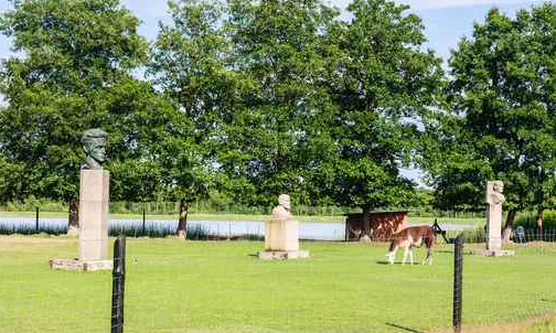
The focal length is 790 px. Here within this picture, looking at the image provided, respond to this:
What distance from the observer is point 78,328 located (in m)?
11.7

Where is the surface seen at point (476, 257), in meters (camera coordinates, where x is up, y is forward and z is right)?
(-3.70, 31.80, 8.06)

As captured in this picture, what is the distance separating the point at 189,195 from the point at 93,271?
23295 mm

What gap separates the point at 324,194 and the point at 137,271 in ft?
85.4

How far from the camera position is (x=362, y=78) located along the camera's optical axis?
47110mm

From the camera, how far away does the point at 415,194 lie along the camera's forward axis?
46754mm

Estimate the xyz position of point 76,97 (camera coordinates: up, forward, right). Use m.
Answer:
(3.87, 44.34, -11.30)

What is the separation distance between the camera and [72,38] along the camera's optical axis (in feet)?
151

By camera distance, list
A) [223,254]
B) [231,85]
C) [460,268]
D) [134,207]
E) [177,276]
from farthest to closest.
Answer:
1. [134,207]
2. [231,85]
3. [223,254]
4. [177,276]
5. [460,268]

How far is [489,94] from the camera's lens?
47.2 m

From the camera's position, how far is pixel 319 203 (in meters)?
46.1

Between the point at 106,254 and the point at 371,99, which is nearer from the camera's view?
the point at 106,254

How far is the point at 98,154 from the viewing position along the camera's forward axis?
23903 mm

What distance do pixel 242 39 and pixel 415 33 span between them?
34.9 feet

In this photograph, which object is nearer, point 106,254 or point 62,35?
point 106,254

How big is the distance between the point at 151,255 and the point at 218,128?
1728 cm

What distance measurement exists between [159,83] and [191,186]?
296 inches

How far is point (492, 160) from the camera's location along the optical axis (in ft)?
157

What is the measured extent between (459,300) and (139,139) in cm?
3667

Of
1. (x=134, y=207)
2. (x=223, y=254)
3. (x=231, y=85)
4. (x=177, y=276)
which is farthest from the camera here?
(x=134, y=207)

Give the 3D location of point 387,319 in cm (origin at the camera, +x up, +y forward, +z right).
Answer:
(-257, 1315, 184)

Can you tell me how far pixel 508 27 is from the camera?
4890 cm

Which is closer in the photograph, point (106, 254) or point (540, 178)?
point (106, 254)
